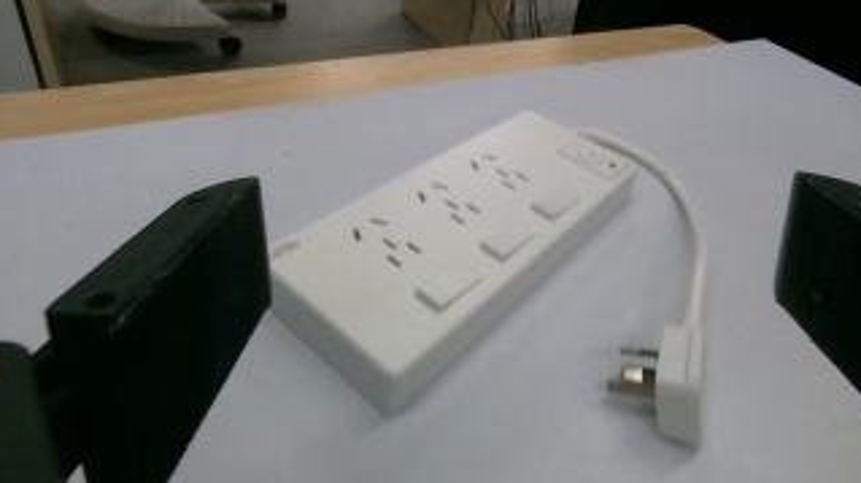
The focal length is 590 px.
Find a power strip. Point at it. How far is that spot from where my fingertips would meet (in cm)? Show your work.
Where the fingertips would meet: at (509, 206), depth ≈ 11.4 cm
Power strip: at (408, 268), depth ≈ 25.7 cm
Ahead = object depth - fingertip depth = 25.7 - 11.4 = 14.3 cm
Right of the fingertips ≈ -3.2 cm
Down from the fingertips ≈ 3.7 cm
Straight-line distance = sqrt(ahead^2 + right^2 + down^2) = sqrt(14.3^2 + (-3.2)^2 + 3.7^2) = 15.1 cm
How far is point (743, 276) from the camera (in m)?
0.325
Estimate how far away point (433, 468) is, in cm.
21.1
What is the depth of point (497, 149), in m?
0.348
